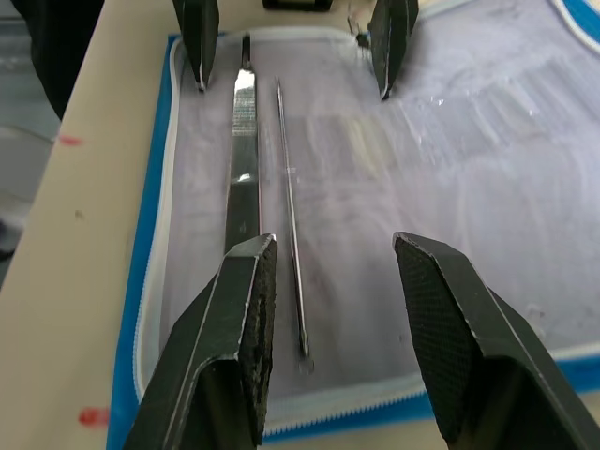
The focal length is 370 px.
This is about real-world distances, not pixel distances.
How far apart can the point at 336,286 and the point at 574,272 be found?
76 mm

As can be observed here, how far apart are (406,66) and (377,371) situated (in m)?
0.134

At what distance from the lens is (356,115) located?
150 mm

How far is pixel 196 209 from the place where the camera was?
0.391 ft

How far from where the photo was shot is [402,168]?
13.6 centimetres

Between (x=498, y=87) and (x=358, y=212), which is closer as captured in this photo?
(x=358, y=212)

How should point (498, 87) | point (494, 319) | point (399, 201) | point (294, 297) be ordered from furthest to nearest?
1. point (498, 87)
2. point (399, 201)
3. point (294, 297)
4. point (494, 319)

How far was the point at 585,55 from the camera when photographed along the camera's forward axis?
0.158m

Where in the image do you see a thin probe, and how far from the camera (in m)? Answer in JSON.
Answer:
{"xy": [291, 202], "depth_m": 0.124}

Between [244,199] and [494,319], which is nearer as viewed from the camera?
[494,319]

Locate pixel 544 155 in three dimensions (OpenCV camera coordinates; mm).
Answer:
(93, -26, 139)

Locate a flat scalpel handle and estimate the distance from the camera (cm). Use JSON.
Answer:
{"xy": [242, 160], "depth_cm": 13.1}

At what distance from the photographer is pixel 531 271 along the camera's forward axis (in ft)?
0.375

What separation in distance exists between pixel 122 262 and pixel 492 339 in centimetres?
10.2

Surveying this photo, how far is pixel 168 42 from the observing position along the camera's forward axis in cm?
17.4

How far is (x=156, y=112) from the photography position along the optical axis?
148 mm

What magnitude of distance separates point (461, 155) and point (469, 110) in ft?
0.084

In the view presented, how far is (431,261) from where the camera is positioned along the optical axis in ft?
0.241

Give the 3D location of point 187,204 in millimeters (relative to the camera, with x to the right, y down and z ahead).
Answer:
(-37, -6, 121)
